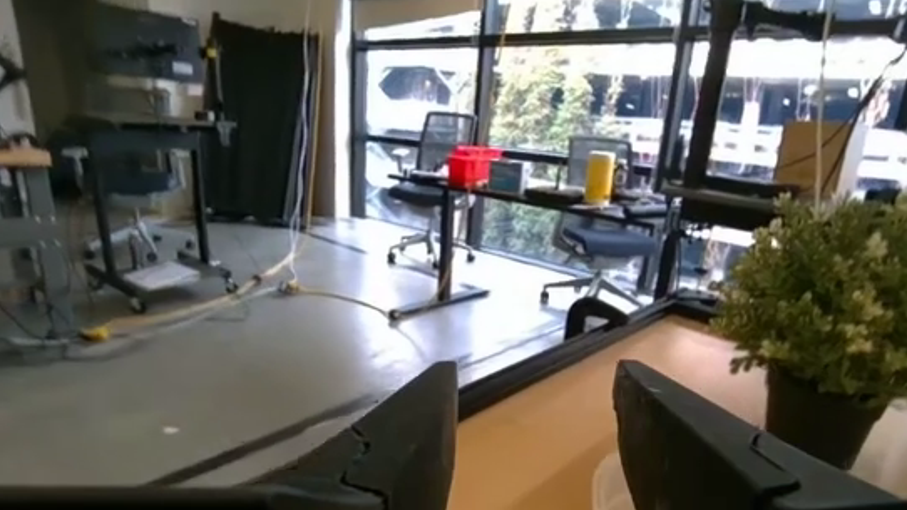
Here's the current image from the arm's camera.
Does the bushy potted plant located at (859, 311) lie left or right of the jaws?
The bushy potted plant located at (859, 311) lies to the gripper's right.
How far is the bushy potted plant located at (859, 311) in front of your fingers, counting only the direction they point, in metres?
Counting only the direction the gripper points, the bushy potted plant located at (859, 311) is ahead of the jaw tips by 0.216 m.
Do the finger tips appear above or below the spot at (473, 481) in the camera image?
The finger tips appear above the spot at (473, 481) in the camera image.
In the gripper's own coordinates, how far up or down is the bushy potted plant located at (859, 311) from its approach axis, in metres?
The up/down offset of the bushy potted plant located at (859, 311) from the tool axis, in the gripper's own frame, is 0.069 m down.
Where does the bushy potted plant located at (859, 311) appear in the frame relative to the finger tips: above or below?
In the frame, the bushy potted plant located at (859, 311) is above the finger tips.
